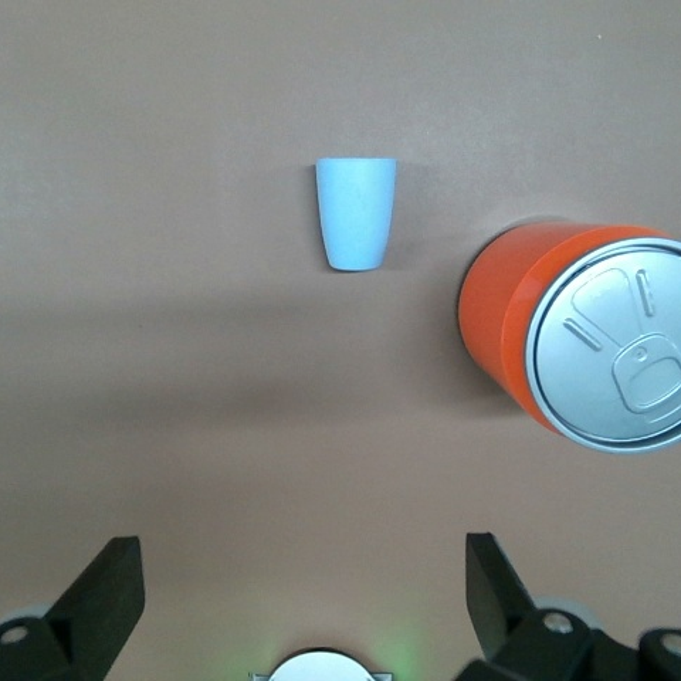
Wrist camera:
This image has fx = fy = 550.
Question: If the photo were rotated a quarter turn clockwise, would the can located at (610,327) end up nearer the top or bottom?
Answer: bottom

Question: Viewing this image upside down (turned, not mirrored), which side of the can located at (610,327) is the light-blue cup located at (355,185) on, left or right?
Answer: right

Question: Turn the image upside down: which of the light-blue cup located at (355,185) or the can located at (610,327) would now appear higher?
Answer: the can

